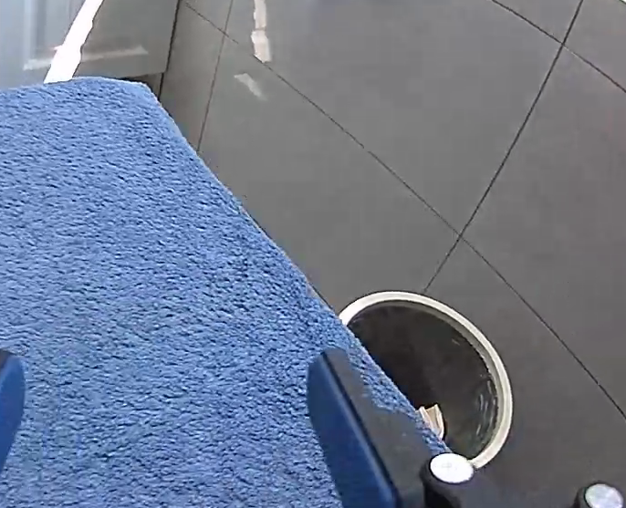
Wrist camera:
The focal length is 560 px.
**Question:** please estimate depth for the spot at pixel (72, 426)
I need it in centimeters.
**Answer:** 25.0 cm.

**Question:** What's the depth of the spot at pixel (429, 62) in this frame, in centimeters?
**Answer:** 72.9 cm.

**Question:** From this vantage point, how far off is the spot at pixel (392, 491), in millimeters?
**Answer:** 81 mm.

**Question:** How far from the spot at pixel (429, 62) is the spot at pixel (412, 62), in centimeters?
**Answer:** 3.1 cm.

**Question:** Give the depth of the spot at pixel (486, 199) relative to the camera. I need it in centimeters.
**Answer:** 73.3 cm.

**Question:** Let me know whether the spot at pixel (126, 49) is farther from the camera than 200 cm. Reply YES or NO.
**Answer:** NO.

